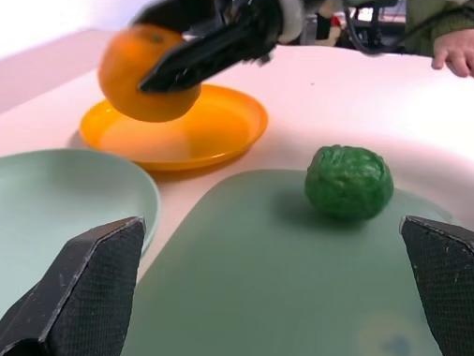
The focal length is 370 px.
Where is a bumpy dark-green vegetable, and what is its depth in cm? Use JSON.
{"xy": [348, 184], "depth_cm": 25.4}
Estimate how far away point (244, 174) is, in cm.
34.3
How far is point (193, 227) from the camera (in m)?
0.284
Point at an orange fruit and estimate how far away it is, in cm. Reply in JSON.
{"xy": [137, 48], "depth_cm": 24.5}
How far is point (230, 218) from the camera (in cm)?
29.2
